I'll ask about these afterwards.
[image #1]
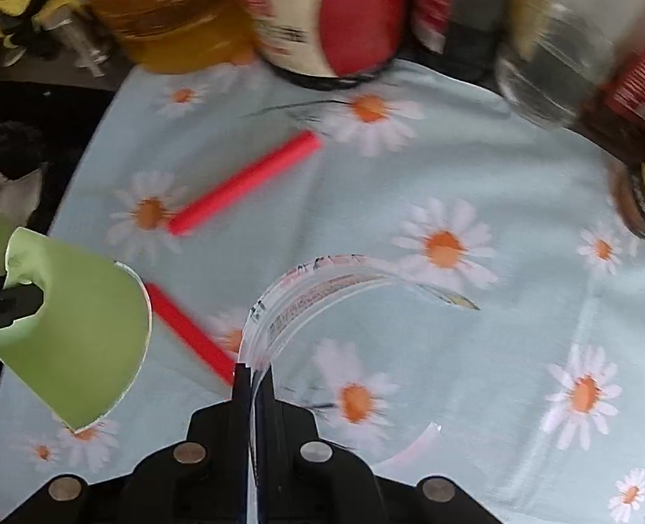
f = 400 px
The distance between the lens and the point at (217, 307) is 22 centimeters.
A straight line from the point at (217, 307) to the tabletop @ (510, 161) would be 20 centimeters long.
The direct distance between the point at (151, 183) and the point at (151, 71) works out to 10 centimeters.
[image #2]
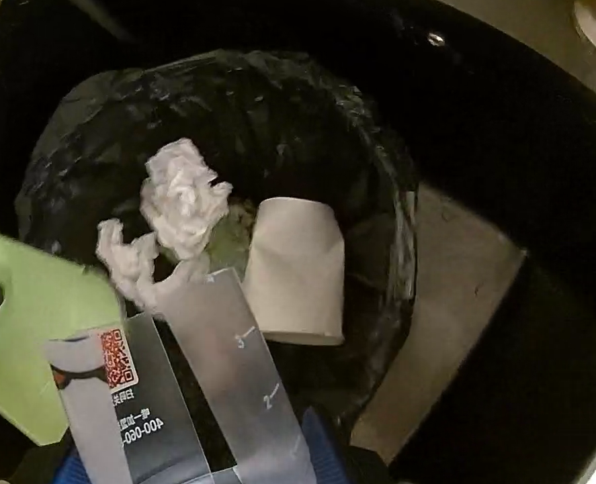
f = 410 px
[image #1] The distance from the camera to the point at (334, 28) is 18 centimeters.
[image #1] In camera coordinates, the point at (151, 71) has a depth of 25 centimeters.
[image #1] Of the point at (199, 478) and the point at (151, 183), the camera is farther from the point at (151, 183).
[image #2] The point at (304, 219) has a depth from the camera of 26 centimeters.
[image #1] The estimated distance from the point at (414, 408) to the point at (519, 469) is 8 centimeters.
